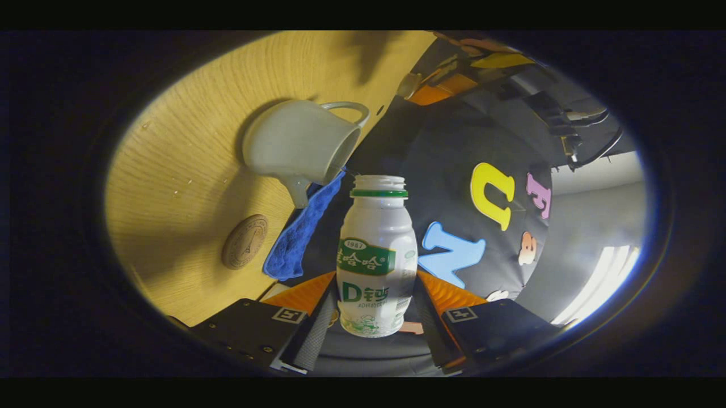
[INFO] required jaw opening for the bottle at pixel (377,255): 55 mm
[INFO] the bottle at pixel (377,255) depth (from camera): 101 mm
